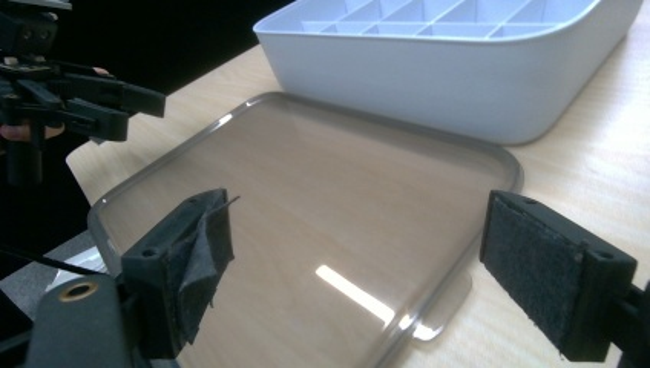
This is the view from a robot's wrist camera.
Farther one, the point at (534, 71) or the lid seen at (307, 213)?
That would be the lid seen at (307, 213).
